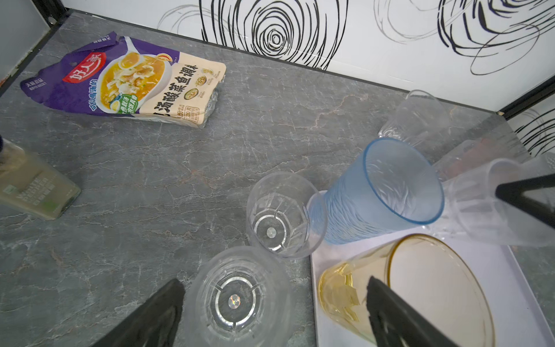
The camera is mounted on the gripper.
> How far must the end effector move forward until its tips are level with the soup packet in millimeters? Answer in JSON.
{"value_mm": 268}
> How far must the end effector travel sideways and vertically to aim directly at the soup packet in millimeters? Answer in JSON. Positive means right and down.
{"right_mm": -233, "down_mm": -79}
